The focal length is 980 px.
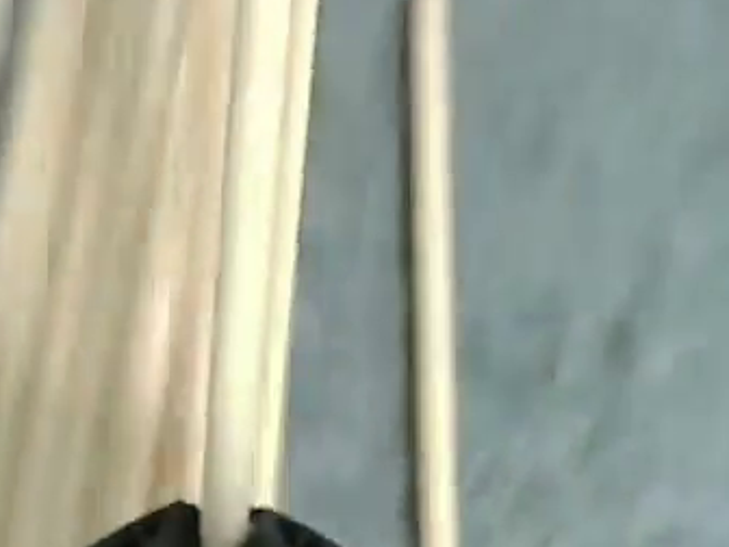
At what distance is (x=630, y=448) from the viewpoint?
166 millimetres

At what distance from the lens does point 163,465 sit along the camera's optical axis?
15.9 centimetres

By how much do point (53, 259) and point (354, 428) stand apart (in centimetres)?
5.9

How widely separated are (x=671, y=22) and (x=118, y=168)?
0.099 metres

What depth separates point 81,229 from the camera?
0.537 ft

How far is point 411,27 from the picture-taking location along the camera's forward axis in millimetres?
175

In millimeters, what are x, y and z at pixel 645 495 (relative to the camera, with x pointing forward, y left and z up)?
(165, -47, -37)

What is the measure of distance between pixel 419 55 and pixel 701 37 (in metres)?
0.049

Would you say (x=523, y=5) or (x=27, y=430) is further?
(x=523, y=5)

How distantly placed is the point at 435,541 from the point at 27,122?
0.099m

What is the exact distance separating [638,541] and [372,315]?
58 millimetres

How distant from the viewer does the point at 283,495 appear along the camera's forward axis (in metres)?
0.160

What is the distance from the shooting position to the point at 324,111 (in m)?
0.173

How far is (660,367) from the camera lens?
169 millimetres

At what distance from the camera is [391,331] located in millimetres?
167

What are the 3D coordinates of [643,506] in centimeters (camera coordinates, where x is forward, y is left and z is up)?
(16.5, -4.6, -3.9)

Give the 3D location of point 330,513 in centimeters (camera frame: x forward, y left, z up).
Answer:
(16.0, 0.5, -4.0)

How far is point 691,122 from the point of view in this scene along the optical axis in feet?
0.582

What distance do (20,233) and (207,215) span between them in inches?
1.26
